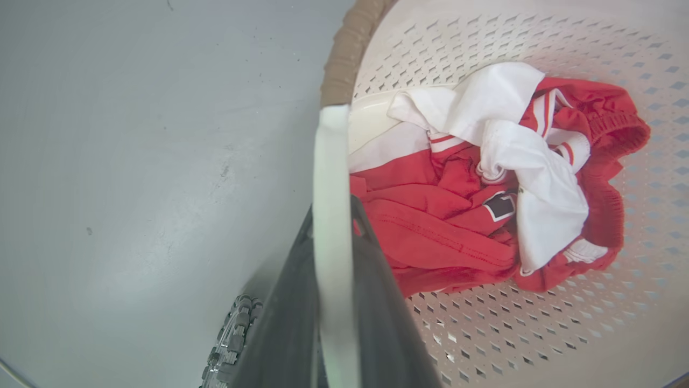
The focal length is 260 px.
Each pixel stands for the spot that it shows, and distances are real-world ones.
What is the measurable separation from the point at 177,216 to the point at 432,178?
0.400 metres

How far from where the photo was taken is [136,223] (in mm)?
437

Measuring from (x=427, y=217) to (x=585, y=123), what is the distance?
16.2cm

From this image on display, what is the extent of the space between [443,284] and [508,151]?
124mm

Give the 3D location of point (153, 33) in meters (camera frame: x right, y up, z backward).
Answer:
(-0.304, 0.244, -0.409)

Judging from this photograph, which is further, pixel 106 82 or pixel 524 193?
pixel 106 82

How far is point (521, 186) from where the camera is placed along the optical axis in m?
0.219

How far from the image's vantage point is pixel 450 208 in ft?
0.778

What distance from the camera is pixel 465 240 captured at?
0.223m

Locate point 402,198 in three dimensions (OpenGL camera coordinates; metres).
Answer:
(0.054, -0.012, -0.240)

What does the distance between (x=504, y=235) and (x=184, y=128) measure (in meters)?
0.477

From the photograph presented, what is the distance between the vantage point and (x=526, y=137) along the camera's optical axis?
21.2 cm

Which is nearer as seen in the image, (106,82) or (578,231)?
(578,231)

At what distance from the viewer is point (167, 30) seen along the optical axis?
412 mm

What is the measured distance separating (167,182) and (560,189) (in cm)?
51.5

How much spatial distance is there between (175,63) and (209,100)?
0.254 feet

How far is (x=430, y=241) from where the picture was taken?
22.4 centimetres

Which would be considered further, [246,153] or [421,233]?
[246,153]

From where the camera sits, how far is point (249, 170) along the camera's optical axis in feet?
1.340

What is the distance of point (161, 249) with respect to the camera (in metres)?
0.441

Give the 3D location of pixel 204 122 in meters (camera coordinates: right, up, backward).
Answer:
(-0.229, 0.105, -0.434)
